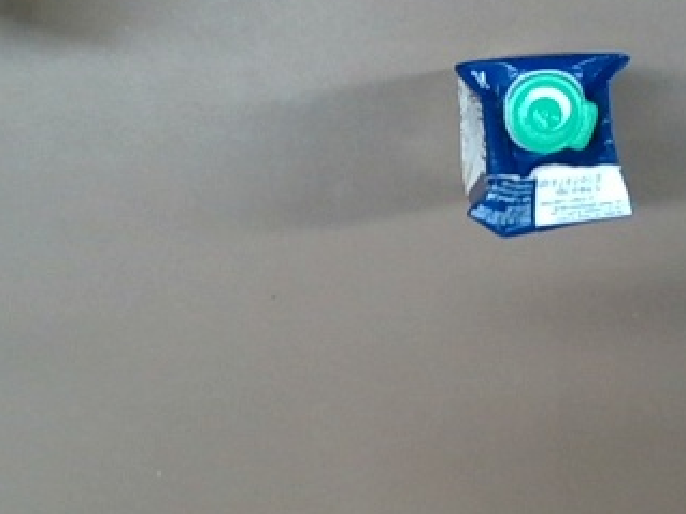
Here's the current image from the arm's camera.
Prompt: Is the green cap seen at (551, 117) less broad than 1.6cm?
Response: no

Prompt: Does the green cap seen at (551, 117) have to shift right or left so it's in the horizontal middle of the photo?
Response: left

